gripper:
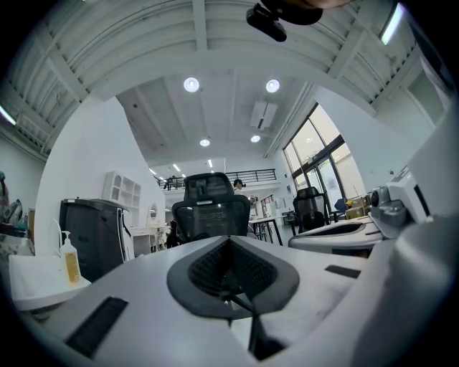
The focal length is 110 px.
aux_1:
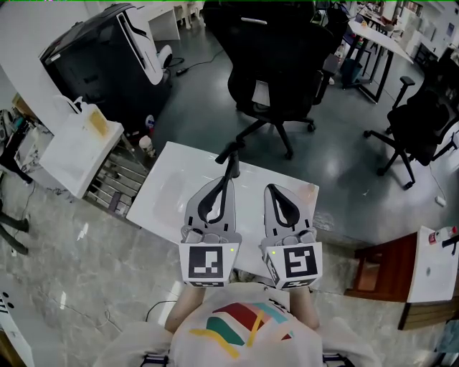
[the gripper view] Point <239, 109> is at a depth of 478 centimeters.
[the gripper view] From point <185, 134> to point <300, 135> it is 622 centimeters.
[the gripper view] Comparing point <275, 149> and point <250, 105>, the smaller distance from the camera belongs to point <250, 105>.
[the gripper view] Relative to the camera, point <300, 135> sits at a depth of 452 centimeters.
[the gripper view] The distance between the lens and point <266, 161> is 692 centimeters.
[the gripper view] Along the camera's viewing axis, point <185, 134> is 583 centimeters out.
